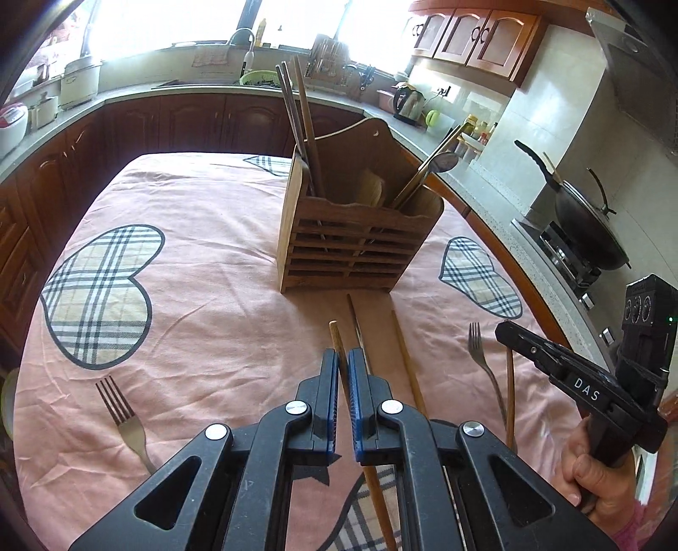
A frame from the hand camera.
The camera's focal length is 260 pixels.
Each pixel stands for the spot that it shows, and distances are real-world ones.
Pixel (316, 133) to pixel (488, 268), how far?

approximately 1178 mm

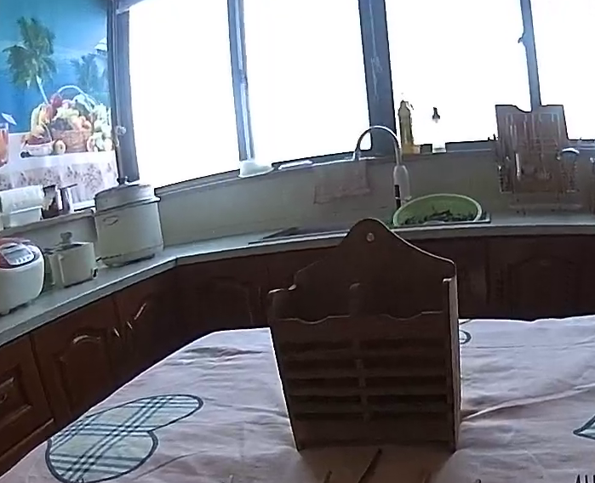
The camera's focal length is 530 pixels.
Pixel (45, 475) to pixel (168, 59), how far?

approximately 2553 mm

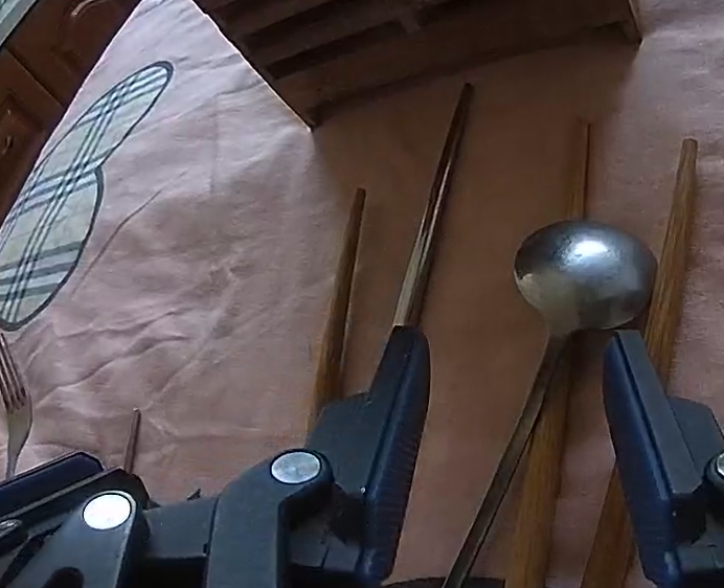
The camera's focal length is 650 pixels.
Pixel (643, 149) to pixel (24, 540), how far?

approximately 206 mm

